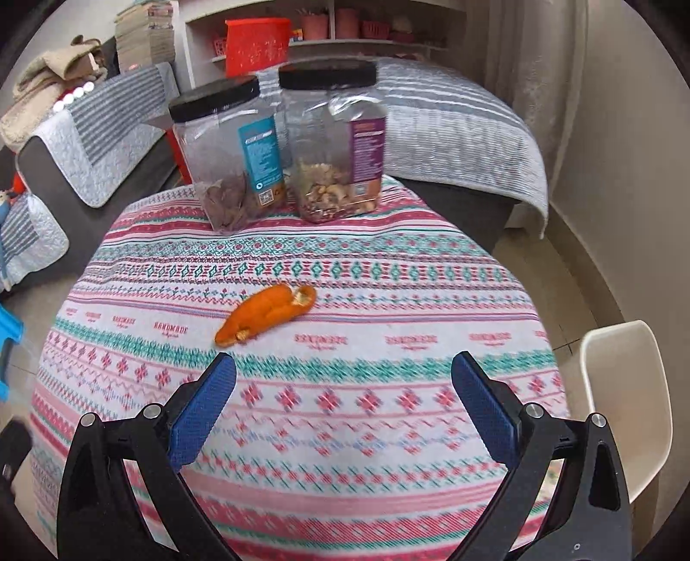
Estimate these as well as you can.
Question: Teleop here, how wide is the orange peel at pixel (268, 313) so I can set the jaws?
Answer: 0.031 metres

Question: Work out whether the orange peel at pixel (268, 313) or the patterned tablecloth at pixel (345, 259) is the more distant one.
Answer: The patterned tablecloth

